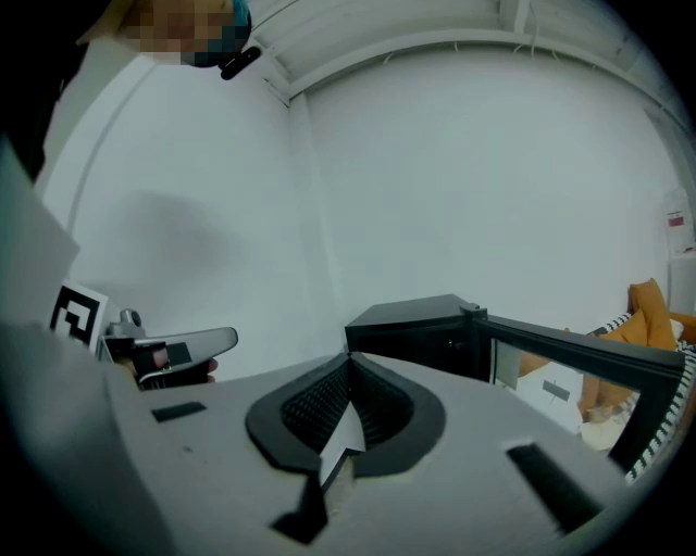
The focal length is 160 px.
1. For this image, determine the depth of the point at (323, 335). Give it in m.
0.812 meters
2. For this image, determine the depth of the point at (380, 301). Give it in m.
0.754 meters
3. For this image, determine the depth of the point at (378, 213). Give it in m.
0.761 meters
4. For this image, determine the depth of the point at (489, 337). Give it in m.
0.287 meters
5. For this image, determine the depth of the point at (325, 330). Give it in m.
0.812 meters
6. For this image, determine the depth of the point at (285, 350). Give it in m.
0.634 meters
